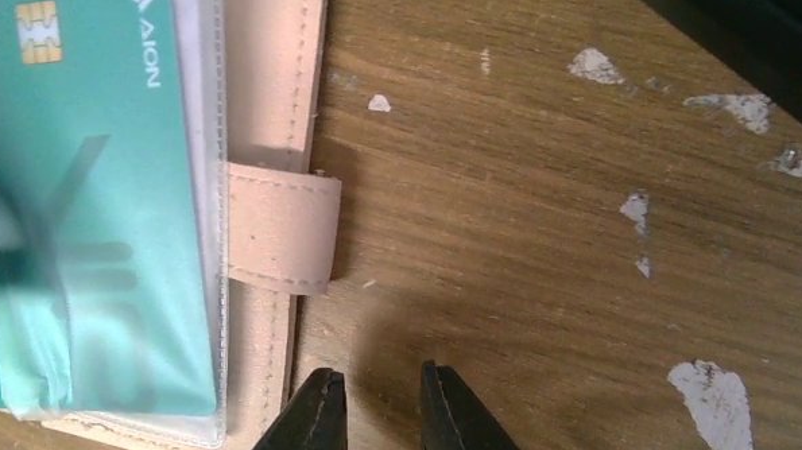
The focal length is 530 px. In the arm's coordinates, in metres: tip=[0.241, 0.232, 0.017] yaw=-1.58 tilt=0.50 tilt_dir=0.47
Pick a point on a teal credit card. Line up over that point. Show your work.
Teal credit card: pixel (72, 213)
Spot straight below the gripper: (392, 384)
Offset right in the picture ~ -0.059 m
Offset up in the picture ~ 0.034 m
Picture right, in the arm's axes = (cos(yaw), sin(yaw)) = (cos(-1.58), sin(-1.58)) = (-0.009, -1.000)
Picture up, in the arm's axes = (-sin(yaw), cos(yaw)) = (1.000, -0.009)
Move = offset right * picture right + offset up * picture up = -0.059 * (-0.009, -1.000) + 0.034 * (1.000, -0.009) = (0.035, 0.059) m
New position = tip + move = (0.241, 0.232) + (0.035, 0.059) = (0.276, 0.291) m
Length of the move = sqrt(0.035**2 + 0.059**2) = 0.069 m
Lined up already (within 0.02 m)? 0.069 >= 0.02, so no
